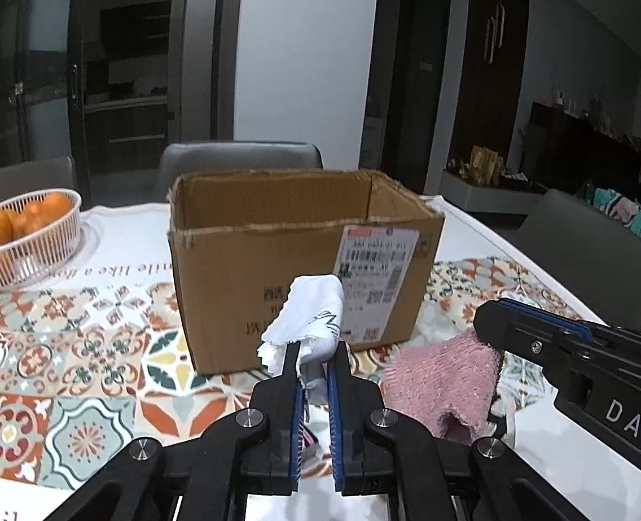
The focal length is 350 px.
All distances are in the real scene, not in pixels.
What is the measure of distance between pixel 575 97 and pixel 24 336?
397.6cm

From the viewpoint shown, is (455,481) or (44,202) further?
(44,202)

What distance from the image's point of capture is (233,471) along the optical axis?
0.062 m

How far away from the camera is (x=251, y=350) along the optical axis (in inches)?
11.73

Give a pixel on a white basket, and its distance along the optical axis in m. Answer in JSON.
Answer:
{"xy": [21, 246], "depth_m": 0.340}

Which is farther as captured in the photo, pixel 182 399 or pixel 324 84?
pixel 324 84

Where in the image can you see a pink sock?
(444, 382)

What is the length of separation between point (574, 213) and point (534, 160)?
7.620 ft

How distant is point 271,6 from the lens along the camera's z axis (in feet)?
3.677

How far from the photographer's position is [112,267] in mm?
439

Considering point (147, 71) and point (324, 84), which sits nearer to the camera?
point (324, 84)

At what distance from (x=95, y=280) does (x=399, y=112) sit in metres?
3.435

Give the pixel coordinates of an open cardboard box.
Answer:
(297, 269)

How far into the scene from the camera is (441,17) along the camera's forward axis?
2.279 metres

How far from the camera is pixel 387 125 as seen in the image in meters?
3.481

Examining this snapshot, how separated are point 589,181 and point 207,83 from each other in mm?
1726

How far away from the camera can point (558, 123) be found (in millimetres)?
2354

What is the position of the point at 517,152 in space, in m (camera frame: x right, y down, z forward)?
(1.733, -0.947, 2.592)

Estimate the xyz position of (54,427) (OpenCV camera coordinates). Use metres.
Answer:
(-0.235, 0.148, 0.213)

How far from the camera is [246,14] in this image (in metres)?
1.116

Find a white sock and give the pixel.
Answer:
(306,325)
